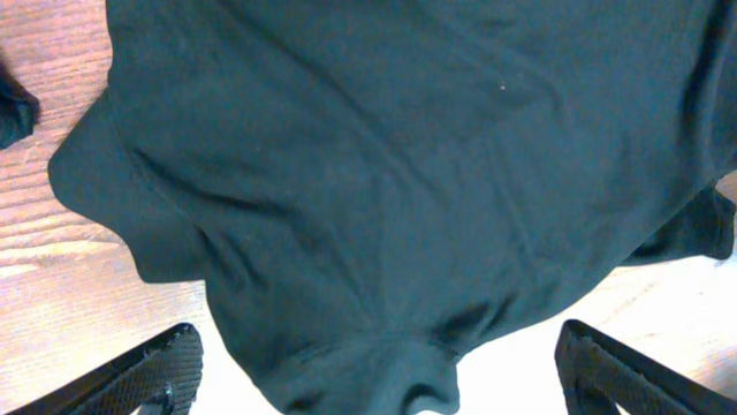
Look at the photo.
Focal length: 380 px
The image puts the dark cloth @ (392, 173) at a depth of 32cm.
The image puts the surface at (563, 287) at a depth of 37cm.
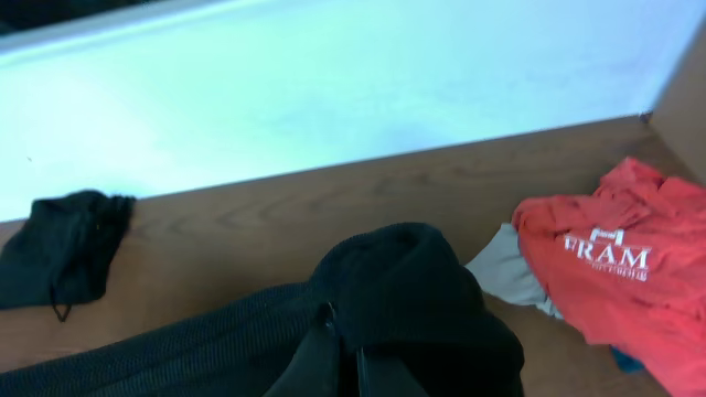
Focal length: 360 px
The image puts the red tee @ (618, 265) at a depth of 47cm.
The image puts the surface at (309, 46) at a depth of 58cm.
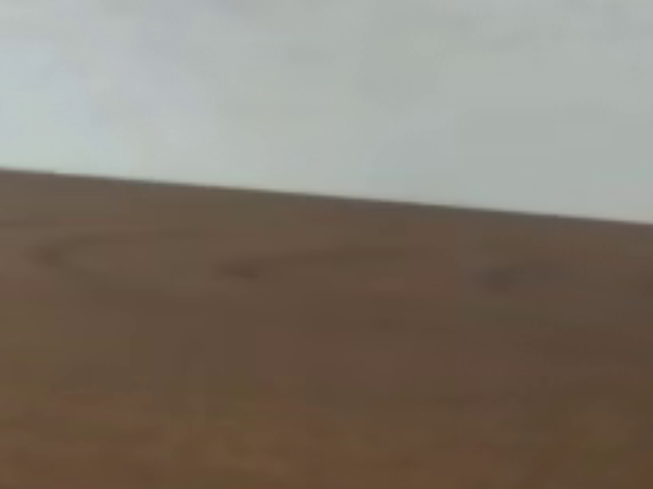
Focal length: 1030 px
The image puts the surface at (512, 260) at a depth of 55cm.
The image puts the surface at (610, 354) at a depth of 47cm.
